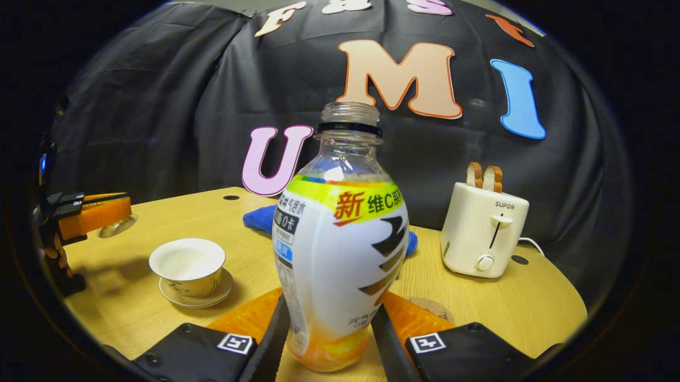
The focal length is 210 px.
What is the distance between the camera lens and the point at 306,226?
0.070 metres

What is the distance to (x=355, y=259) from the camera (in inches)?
2.69

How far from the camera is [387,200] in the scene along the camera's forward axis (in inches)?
3.04

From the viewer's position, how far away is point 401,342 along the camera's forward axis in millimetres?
63

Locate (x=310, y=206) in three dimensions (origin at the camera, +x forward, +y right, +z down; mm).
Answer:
(71, -10, 6)

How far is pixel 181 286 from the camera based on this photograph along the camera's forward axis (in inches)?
5.01

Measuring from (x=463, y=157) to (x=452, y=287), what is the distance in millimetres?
392

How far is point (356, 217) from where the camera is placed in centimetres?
7.0

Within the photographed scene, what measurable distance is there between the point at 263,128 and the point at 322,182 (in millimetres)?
794

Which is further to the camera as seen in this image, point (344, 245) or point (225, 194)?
point (225, 194)

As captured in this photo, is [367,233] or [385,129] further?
[385,129]

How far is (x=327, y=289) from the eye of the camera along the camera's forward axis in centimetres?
7.0

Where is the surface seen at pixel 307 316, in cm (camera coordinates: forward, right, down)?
(7.7, -1.5, 6.8)

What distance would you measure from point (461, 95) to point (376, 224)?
592 mm

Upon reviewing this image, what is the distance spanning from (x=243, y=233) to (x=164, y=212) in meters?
0.300

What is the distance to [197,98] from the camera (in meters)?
0.716

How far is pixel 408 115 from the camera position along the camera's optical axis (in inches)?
20.51

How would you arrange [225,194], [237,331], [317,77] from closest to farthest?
[237,331] < [317,77] < [225,194]

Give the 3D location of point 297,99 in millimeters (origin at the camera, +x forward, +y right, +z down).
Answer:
(668, -153, -389)

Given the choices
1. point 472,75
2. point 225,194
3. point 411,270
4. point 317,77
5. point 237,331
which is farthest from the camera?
point 225,194

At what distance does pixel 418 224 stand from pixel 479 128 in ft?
1.212

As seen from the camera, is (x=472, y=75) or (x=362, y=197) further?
(x=472, y=75)

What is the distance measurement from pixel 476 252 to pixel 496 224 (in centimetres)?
6.3
